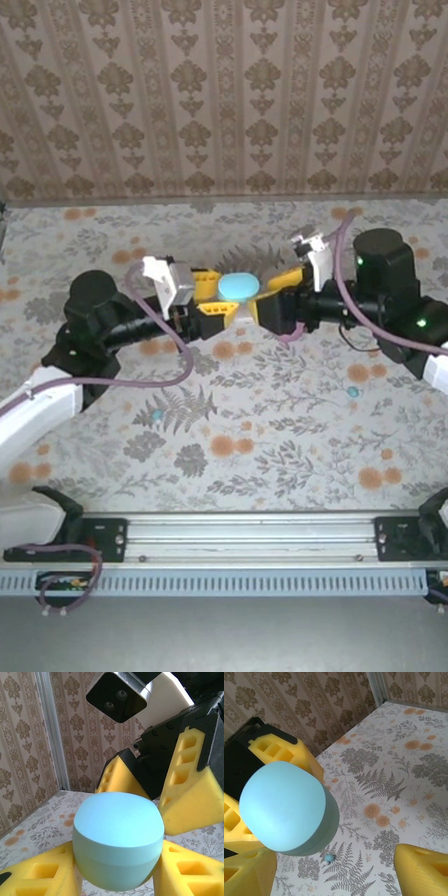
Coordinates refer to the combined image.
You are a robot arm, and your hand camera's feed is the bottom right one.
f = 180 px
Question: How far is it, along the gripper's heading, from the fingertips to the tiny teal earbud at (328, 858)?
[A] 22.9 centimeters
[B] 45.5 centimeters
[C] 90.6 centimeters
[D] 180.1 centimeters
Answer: [A] 22.9 centimeters

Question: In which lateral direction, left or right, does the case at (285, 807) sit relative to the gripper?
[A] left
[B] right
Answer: [A] left

